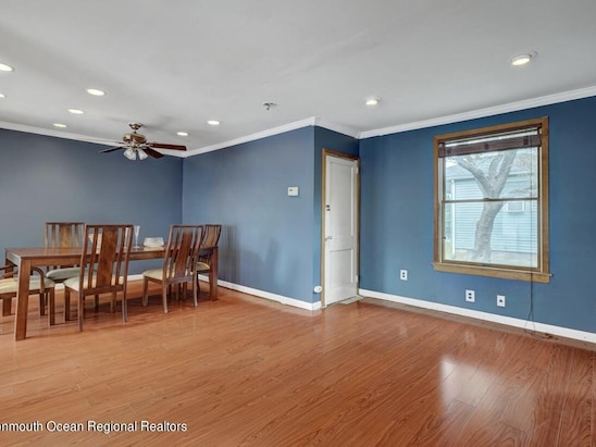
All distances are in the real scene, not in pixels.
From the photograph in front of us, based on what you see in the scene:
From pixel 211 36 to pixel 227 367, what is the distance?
2347mm

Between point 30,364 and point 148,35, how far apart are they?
2.51 meters

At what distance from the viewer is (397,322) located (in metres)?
3.63

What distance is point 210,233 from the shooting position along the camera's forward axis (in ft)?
14.3

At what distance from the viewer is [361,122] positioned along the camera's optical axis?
4217 mm

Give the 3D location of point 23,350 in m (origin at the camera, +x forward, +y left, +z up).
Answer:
(2.64, 2.23, -1.03)

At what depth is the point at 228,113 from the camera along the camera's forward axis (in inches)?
152

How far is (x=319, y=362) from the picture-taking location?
8.54 feet

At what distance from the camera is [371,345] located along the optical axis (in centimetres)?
297

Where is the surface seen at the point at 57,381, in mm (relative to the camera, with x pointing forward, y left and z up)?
(2196, 1620, -1059)

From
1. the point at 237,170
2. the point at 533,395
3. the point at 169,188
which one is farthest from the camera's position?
the point at 169,188

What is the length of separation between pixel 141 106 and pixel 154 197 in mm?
2497

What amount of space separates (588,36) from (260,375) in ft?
10.4

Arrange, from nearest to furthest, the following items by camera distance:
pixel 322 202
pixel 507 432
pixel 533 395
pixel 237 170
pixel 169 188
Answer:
pixel 507 432 < pixel 533 395 < pixel 322 202 < pixel 237 170 < pixel 169 188

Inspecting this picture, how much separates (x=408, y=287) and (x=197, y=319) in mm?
2624

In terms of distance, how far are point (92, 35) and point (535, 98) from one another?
3895 mm

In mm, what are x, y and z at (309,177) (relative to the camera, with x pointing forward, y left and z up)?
(4076, -135, 558)

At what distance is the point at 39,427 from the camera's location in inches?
67.5

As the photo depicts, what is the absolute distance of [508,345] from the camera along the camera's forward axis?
3.02 m

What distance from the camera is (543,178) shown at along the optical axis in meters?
3.38

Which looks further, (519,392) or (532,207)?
(532,207)

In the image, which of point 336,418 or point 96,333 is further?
point 96,333
